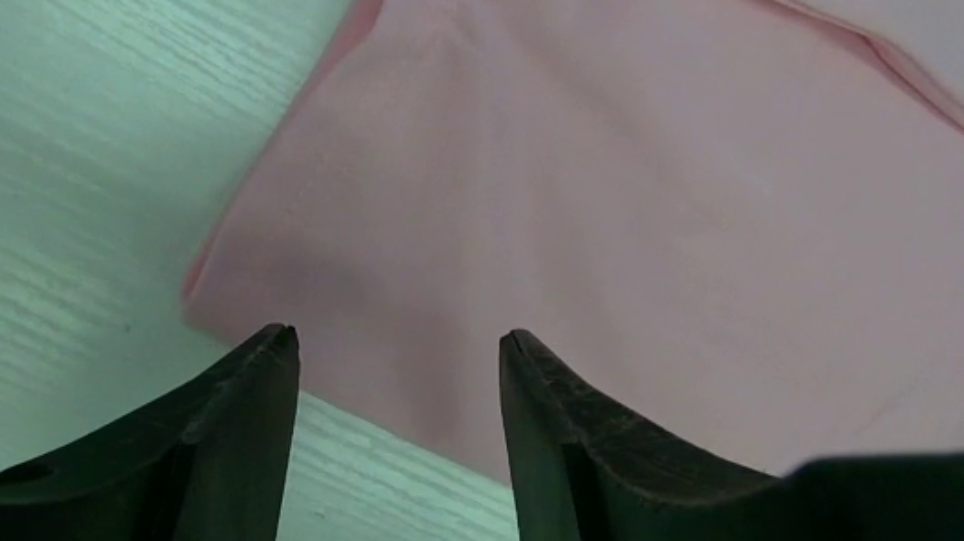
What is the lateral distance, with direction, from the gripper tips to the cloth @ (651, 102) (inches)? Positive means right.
+2.8

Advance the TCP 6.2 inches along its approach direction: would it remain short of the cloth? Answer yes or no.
No.

